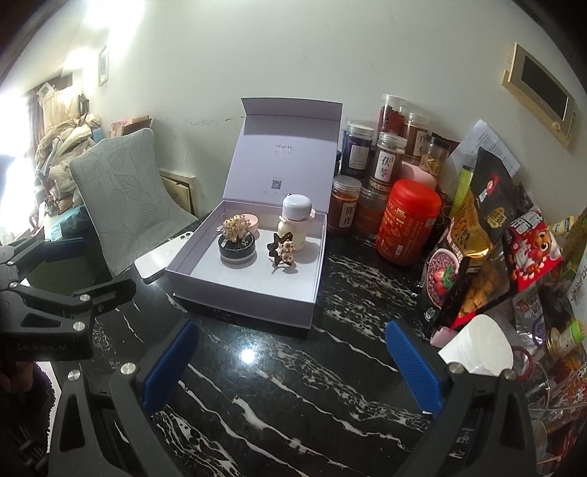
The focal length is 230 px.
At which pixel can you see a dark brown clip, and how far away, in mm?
[281, 251], 385 mm

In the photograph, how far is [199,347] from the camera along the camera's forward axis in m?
0.272

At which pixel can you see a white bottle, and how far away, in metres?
(295, 220), 0.383 metres

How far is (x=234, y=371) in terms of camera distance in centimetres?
25.3

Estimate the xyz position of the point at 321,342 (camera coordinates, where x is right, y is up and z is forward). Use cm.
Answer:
(4.1, -12.3, 29.5)

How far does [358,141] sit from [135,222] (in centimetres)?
89.3

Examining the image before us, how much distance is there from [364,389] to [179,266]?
32.8 centimetres

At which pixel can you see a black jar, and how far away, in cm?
(237, 251), 37.8 cm

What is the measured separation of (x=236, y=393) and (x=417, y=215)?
38.9 centimetres

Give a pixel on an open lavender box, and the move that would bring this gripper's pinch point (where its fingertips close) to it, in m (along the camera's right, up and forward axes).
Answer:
(242, 308), offset (-0.071, -0.041, 0.180)

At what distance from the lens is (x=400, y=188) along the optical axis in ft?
1.192

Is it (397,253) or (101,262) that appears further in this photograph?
(101,262)

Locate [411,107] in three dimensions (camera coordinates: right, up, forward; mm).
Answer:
(279, 341, 389)

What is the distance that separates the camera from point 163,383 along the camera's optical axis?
0.222ft

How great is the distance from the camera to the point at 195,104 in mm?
708

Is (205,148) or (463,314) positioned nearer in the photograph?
(463,314)

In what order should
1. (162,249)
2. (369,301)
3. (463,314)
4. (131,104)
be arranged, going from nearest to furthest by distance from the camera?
(463,314), (369,301), (162,249), (131,104)

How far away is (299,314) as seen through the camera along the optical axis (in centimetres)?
29.4

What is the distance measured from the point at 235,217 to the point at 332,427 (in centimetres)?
35.0

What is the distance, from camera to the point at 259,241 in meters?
0.451

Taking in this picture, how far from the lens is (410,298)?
0.361m
